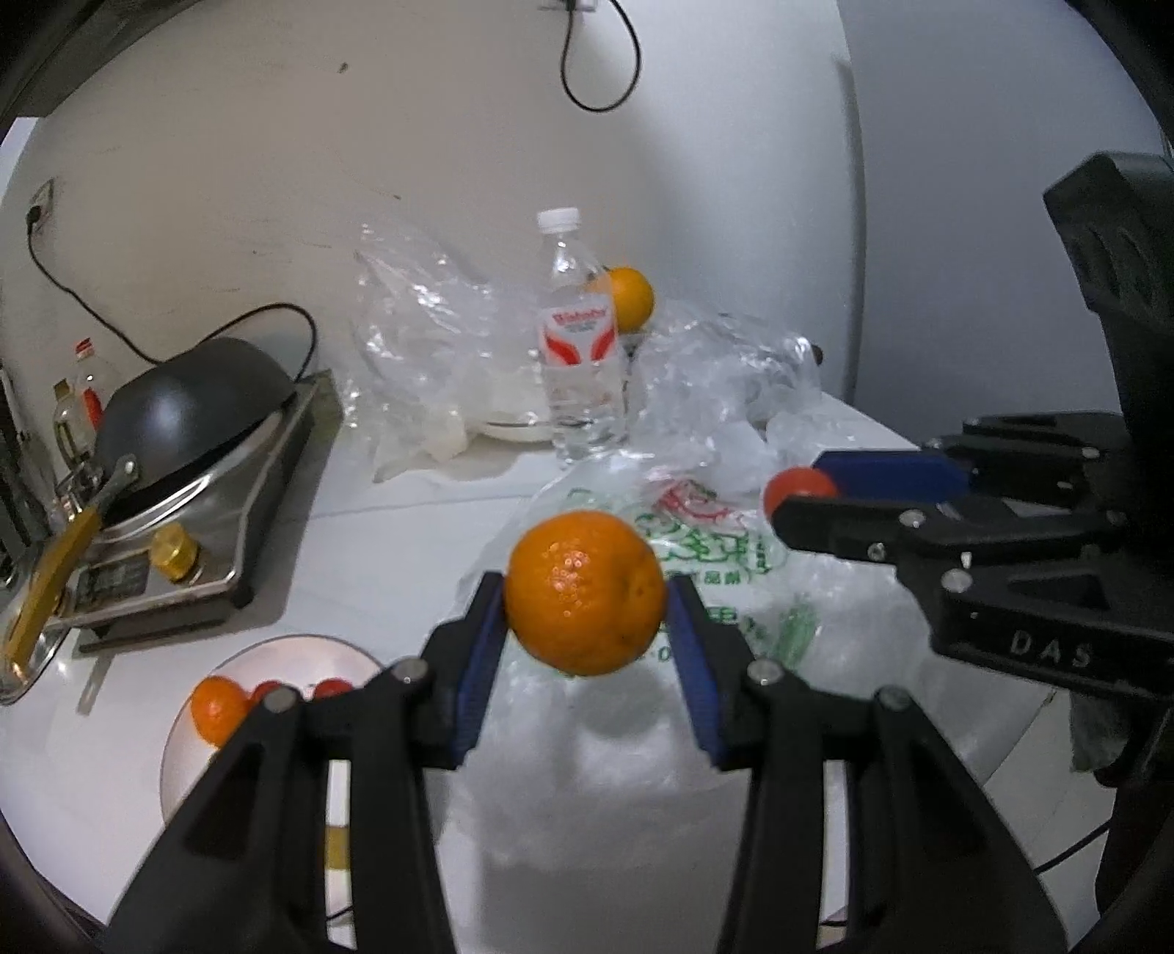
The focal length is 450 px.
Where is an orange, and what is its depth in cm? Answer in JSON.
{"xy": [585, 584], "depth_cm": 10.0}
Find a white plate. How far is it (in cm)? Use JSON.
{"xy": [295, 660], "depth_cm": 21.3}
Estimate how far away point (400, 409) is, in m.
0.393
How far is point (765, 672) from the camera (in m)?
0.075
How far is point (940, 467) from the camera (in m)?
0.113
